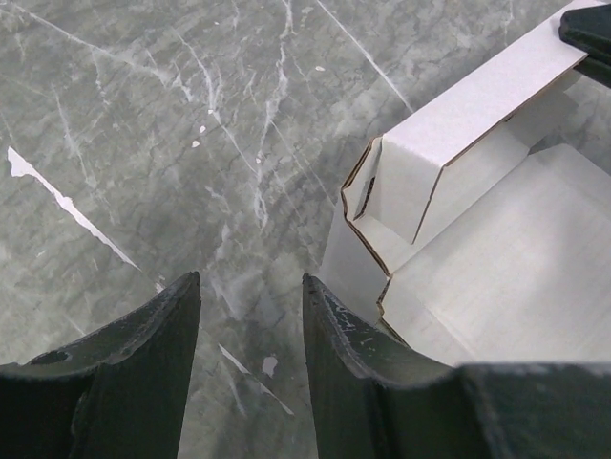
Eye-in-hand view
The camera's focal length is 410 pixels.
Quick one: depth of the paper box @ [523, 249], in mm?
218mm
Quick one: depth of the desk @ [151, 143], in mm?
217mm
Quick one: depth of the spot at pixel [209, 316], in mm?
181mm
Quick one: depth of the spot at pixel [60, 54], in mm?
237mm
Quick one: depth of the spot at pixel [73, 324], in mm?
171mm
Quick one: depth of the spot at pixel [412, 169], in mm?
138mm
